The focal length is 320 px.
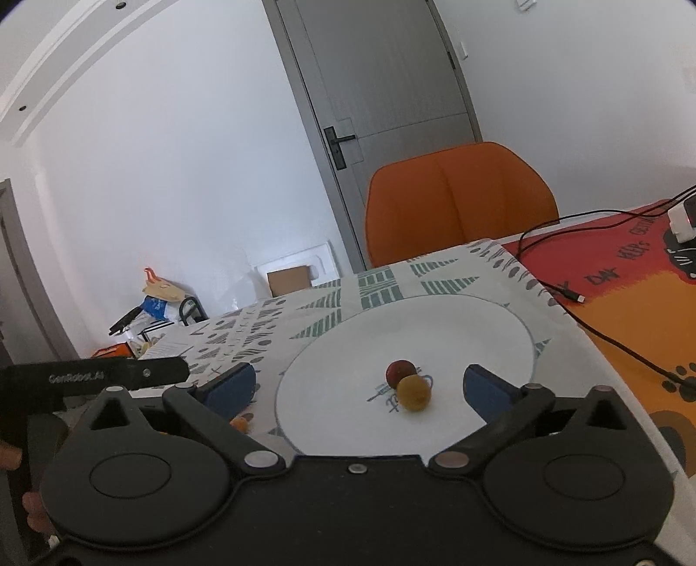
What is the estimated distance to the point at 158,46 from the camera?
4.513 ft

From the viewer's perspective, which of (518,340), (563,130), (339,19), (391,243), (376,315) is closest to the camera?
(518,340)

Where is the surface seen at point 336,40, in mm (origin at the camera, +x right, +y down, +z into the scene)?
(-71, -1295, 1388)

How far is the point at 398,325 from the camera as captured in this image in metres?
0.324

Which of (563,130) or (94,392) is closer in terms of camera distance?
(94,392)

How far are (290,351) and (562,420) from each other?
0.347m

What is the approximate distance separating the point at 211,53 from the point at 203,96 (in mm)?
277

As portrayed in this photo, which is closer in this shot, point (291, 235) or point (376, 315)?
point (376, 315)

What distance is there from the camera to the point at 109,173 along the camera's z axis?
5.464 ft

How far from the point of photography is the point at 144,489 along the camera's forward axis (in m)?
0.040

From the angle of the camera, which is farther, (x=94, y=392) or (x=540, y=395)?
(x=94, y=392)

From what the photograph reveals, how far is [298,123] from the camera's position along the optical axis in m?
1.571

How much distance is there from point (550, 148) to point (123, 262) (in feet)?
8.244

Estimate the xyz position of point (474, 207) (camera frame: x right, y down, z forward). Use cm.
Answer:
(31.4, -19.0, 75.7)

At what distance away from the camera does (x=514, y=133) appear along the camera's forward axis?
45.93 inches

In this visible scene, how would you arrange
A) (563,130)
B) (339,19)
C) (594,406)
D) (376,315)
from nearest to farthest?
(594,406) → (376,315) → (563,130) → (339,19)

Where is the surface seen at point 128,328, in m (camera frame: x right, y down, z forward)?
(-1.478, 0.299, 1.811)

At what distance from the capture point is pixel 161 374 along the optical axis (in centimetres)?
19.0

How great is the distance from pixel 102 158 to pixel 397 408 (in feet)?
7.879

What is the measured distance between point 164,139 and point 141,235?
64.4 centimetres

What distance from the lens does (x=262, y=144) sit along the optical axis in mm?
1618

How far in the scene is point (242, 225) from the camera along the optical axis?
178.6 cm

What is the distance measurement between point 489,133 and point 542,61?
69.3 centimetres
